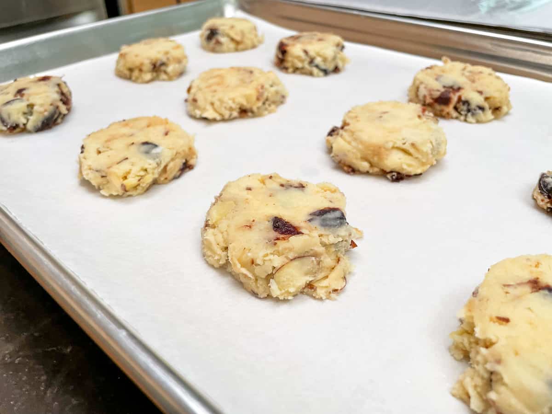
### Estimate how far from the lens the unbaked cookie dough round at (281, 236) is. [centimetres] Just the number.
24.6

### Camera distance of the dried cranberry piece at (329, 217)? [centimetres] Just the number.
25.7

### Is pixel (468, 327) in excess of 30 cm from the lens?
no

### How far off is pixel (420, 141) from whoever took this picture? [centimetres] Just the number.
29.7

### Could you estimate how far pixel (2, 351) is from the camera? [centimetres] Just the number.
26.0

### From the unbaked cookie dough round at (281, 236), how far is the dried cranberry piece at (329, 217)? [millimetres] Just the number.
21

